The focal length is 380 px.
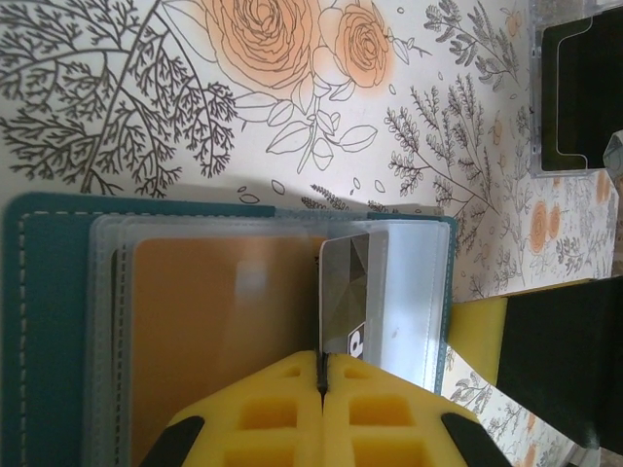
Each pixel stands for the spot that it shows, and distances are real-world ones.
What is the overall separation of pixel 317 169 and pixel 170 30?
55 mm

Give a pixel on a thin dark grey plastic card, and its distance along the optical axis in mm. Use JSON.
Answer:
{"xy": [346, 292], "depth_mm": 114}

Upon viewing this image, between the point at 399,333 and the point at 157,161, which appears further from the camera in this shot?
the point at 399,333

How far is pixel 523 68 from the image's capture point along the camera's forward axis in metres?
0.232

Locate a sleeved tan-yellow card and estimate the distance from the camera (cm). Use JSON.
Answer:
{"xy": [214, 321], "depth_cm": 9.4}

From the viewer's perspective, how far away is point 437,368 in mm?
168

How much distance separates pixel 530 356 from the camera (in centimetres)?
14.1

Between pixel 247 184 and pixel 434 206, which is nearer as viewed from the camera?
pixel 247 184

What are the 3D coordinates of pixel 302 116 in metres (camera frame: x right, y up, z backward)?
(-0.004, 0.035, -0.113)

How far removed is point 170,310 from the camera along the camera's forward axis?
3.38 inches

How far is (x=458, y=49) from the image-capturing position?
0.175 m

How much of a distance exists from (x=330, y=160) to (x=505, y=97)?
151 mm

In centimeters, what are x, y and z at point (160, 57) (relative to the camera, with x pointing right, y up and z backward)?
(-3.4, 3.9, -8.3)

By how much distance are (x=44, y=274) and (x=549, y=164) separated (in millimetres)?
286

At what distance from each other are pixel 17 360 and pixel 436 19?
18.0 cm

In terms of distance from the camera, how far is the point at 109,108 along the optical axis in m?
0.077

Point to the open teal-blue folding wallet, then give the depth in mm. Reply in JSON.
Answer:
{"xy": [49, 292], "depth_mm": 70}

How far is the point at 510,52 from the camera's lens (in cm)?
21.7

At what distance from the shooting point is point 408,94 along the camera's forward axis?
15.0 cm

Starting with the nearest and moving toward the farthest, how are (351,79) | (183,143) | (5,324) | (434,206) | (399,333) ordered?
(5,324), (183,143), (351,79), (399,333), (434,206)
